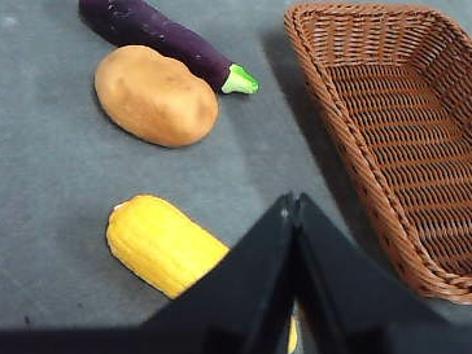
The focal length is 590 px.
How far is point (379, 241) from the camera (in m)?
0.448
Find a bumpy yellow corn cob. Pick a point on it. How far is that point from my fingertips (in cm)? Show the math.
Where the fingertips would meet: pixel (293, 213), depth ≈ 13.3 cm
Bumpy yellow corn cob: pixel (170, 252), depth ≈ 34.4 cm
Ahead = object depth − fingertip depth = 34.4 − 13.3 = 21.1 cm
Right of the fingertips ≈ -7.2 cm
Down from the fingertips ≈ 6.5 cm
Total distance = √(ahead² + right² + down²) = √(21.1² + (-7.2)² + 6.5²) = 23.2 cm
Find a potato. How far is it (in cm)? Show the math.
Position in the image: (149, 94)
Edge pixels: (97, 68), (213, 126)
Apparent size = √((213 − 97)² + (126 − 68)²) = 130 px
Actual size ≈ 9.3 cm
Distance from the camera = focal length × actual size / apparent size = 590 × 9.3 / 130 = 42.2 cm
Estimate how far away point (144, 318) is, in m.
0.351
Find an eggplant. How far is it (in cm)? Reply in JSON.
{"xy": [118, 16], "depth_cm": 49.5}
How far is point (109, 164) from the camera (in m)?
0.422
